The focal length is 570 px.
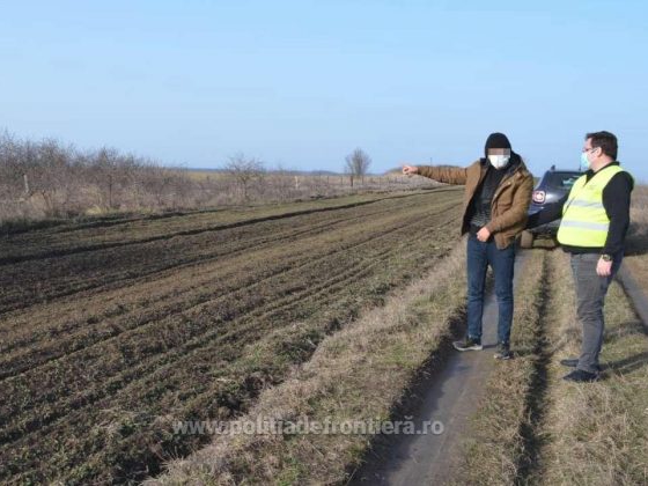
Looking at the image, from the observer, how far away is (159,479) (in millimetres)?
3302

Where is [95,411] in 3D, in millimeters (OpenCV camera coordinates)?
(-1701, 1253, 4207)

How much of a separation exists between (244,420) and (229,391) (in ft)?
2.05

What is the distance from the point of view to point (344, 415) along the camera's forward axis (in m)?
4.13

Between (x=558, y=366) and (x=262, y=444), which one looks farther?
(x=558, y=366)

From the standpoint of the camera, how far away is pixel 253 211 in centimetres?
2235

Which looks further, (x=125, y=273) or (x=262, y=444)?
(x=125, y=273)

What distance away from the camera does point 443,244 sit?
13.9m

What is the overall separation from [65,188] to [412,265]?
46.0 feet

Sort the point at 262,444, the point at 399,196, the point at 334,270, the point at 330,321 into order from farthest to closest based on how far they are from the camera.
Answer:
the point at 399,196, the point at 334,270, the point at 330,321, the point at 262,444

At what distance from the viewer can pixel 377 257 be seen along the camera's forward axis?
38.9 ft

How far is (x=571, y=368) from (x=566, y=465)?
1819 millimetres

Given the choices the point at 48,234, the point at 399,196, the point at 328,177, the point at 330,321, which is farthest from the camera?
the point at 328,177

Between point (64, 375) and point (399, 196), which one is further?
point (399, 196)

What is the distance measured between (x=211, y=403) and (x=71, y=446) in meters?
1.07

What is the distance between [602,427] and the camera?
3978mm

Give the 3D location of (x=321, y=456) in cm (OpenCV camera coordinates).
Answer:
(-2, 132, 354)

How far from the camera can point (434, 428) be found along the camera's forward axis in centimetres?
412

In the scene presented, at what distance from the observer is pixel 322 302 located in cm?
774

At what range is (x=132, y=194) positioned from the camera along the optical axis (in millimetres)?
22279

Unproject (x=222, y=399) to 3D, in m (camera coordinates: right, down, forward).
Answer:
(-0.80, 1.25, 4.52)

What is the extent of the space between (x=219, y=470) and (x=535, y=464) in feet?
6.43

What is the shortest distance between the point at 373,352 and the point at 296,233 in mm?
10252
